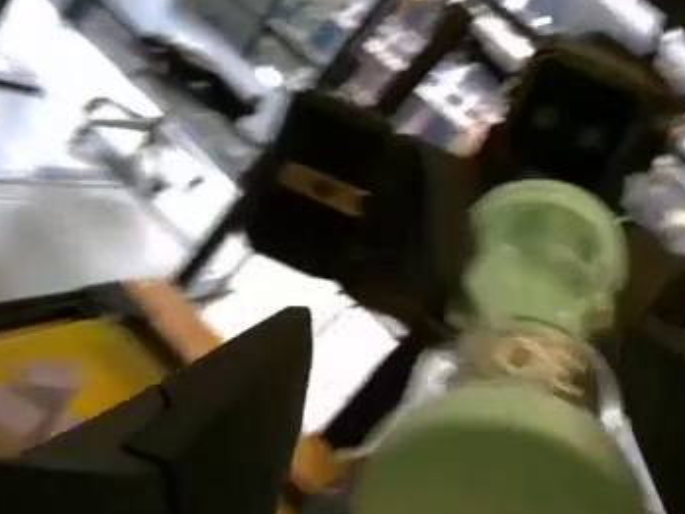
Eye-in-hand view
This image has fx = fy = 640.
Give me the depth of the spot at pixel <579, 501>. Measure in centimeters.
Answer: 8.0 cm
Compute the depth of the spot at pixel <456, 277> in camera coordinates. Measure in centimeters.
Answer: 15.4 cm
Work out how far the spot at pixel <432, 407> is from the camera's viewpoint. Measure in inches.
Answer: 3.4 in
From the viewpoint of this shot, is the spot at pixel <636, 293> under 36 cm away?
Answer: Yep
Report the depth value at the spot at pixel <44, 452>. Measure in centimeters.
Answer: 6.4 cm
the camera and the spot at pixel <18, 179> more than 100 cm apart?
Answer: Yep
